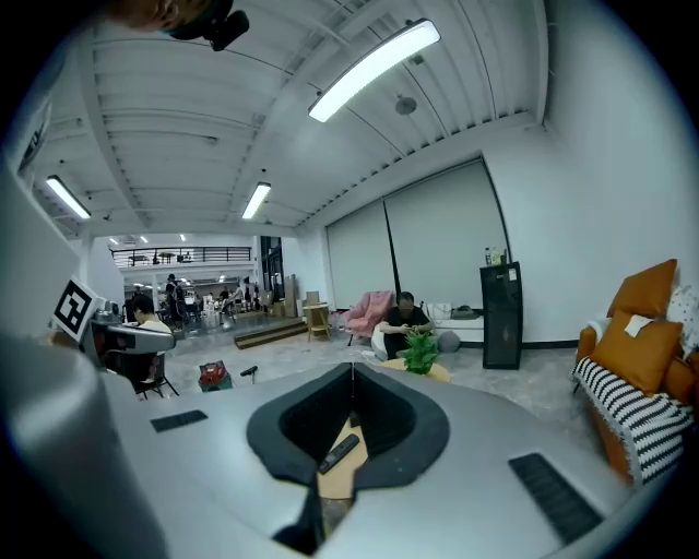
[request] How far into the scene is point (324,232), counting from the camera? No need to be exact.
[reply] 4.1 m
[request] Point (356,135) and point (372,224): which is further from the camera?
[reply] point (372,224)
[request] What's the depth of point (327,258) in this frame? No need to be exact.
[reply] 4.0 m
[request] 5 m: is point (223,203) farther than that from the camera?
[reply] no
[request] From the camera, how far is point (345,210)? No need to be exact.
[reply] 3.3 m
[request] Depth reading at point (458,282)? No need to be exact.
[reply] 2.1 m
